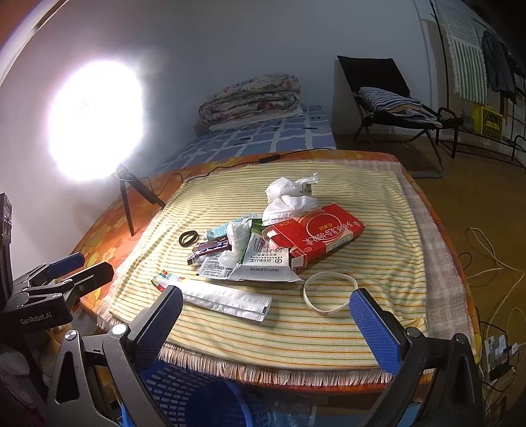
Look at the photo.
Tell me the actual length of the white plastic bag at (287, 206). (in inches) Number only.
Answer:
3.6
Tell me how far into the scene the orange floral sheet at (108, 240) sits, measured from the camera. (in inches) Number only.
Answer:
20.0
